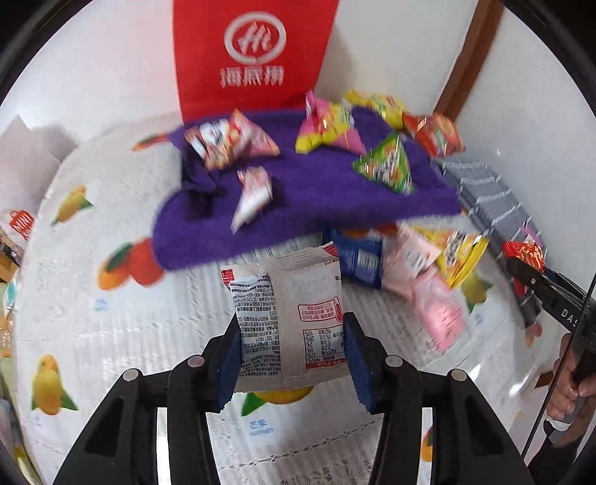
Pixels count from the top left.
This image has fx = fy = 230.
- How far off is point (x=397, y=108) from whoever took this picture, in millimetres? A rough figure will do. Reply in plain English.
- In this image, the depth of point (x=397, y=108) is roughly 390mm.
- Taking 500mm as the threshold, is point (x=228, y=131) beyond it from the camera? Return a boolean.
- false
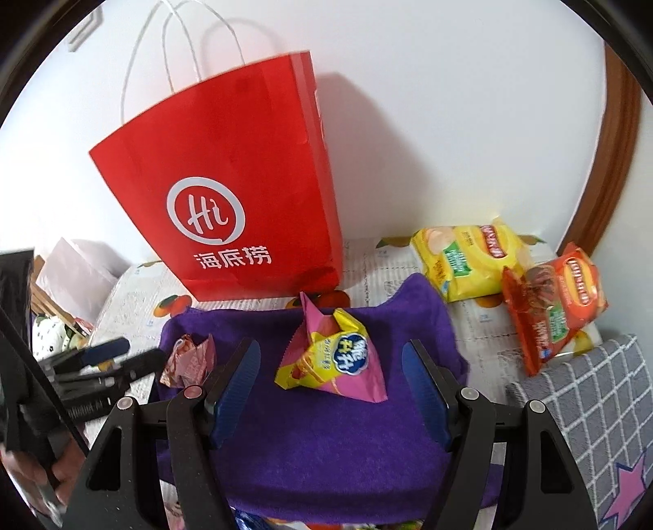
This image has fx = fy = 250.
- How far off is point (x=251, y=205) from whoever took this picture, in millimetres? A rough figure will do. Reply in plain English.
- In this image, the depth of point (x=251, y=205) is roughly 207mm.
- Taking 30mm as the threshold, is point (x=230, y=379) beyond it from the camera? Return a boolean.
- true
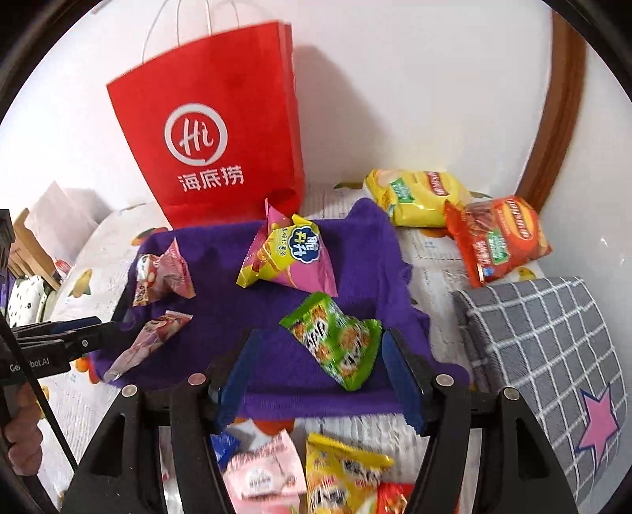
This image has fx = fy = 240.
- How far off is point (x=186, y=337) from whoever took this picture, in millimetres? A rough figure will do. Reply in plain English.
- In this image, the depth of point (x=186, y=337) is roughly 224mm.
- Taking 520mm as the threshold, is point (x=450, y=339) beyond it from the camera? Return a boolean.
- false
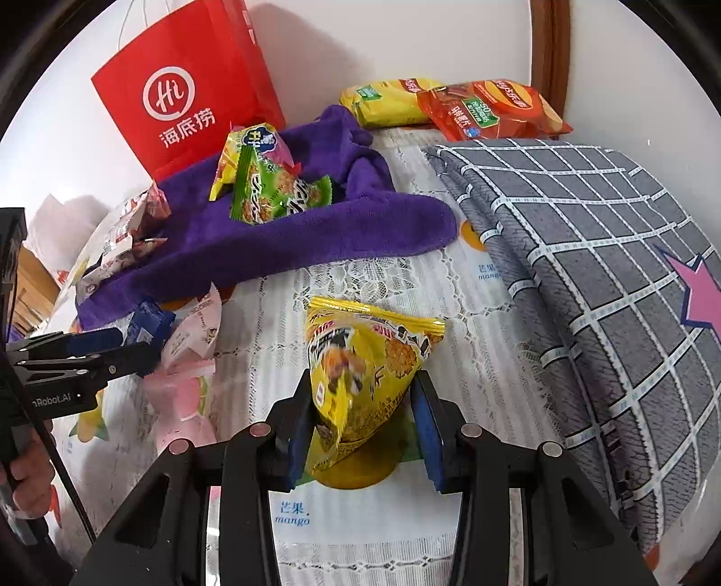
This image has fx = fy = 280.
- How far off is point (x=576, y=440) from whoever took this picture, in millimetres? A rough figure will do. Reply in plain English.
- In this image, the depth of point (x=576, y=440) is roughly 87mm.
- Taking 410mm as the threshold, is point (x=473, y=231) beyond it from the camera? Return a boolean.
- false
